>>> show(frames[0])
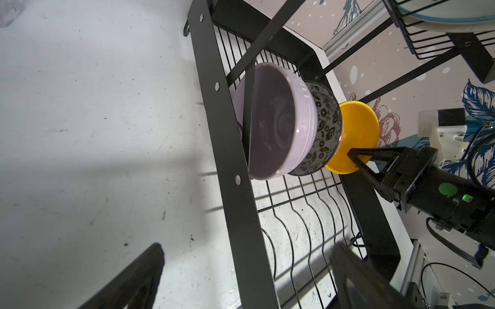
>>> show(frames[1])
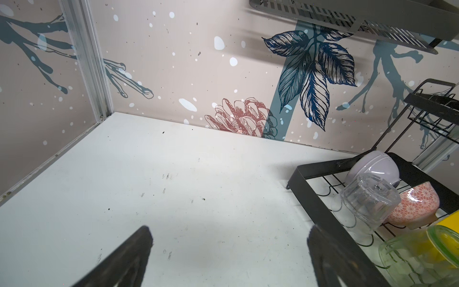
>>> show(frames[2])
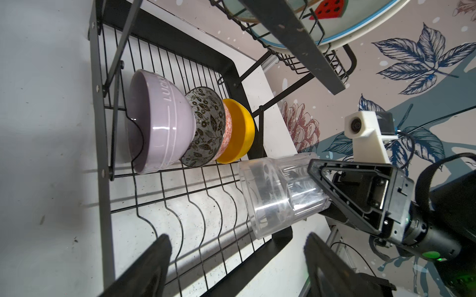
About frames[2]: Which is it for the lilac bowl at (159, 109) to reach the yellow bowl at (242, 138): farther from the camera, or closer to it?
farther
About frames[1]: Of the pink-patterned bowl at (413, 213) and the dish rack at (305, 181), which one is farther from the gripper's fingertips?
the pink-patterned bowl
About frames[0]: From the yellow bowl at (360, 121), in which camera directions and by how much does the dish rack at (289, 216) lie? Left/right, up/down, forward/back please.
5.0 in left, 5.3 in down and 1.5 in back
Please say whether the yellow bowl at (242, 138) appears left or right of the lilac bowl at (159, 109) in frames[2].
right
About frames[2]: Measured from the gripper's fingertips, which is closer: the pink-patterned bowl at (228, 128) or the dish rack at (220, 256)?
the pink-patterned bowl
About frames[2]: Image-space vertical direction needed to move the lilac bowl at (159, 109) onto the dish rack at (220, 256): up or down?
down
